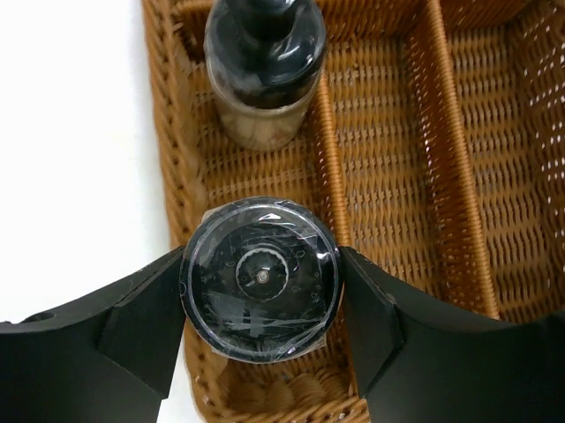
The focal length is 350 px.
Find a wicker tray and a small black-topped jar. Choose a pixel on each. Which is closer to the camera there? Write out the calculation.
Wicker tray: at (434, 180), depth ≈ 25.6 cm
Small black-topped jar: at (261, 284), depth ≈ 12.4 cm
Compare the depths: 12.4 < 25.6
Answer: small black-topped jar
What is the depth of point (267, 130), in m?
0.209
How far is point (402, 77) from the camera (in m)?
0.273
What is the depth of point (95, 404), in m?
0.073
